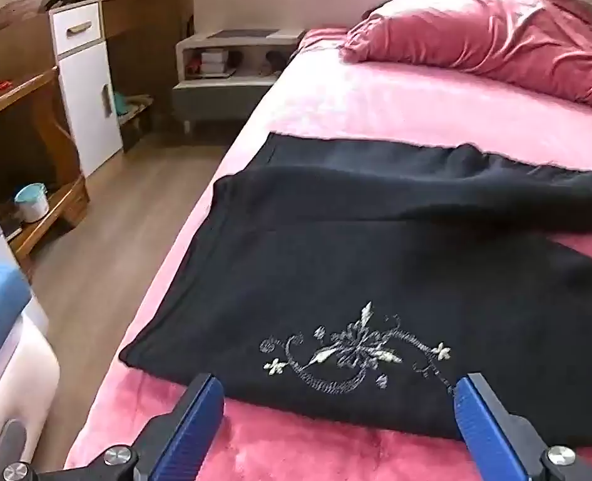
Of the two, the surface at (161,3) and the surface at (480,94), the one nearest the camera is the surface at (480,94).
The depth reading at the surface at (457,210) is 0.35 meters.
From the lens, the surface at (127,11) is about 1.56 meters away.
